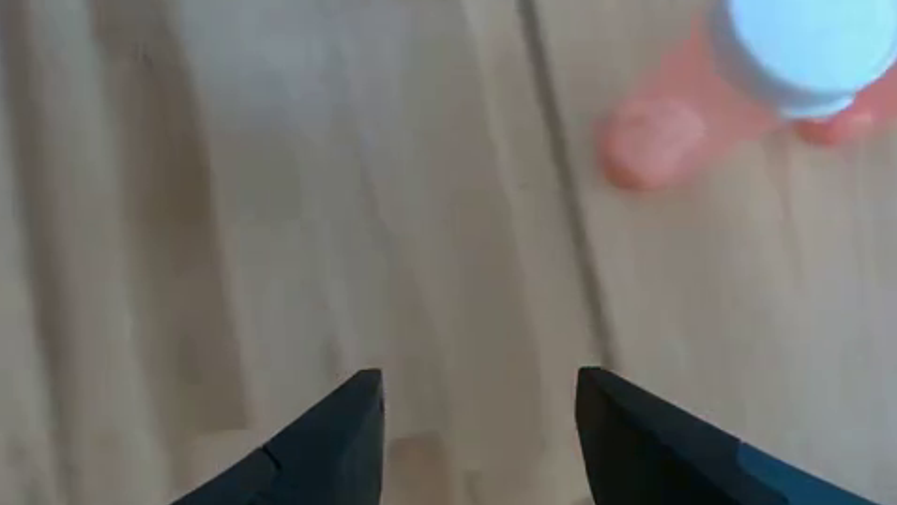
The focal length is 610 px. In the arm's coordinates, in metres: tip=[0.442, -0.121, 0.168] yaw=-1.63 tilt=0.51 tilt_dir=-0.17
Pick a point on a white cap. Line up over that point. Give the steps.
White cap: at (815, 8)
Going straight down, the gripper lands at: (433, 385)
Offset right in the picture: about 0.038 m
Offset up in the picture: about 0.051 m
Picture right, in the arm's axes = (cos(yaw), sin(yaw)) = (cos(-1.63), sin(-1.63)) = (-0.059, -0.998)
Picture up, in the arm's axes = (-sin(yaw), cos(yaw)) = (0.998, -0.059)
Move = offset right * picture right + offset up * picture up = 0.038 * (-0.059, -0.998) + 0.051 * (0.998, -0.059) = (0.049, -0.041) m
Target = tip + move = (0.442, -0.121) + (0.049, -0.041) = (0.491, -0.162) m
Length of the move = sqrt(0.049^2 + (-0.041)^2) = 0.064 m
Lined up before moving (within 0.02 m)? 0.064 >= 0.02, so no
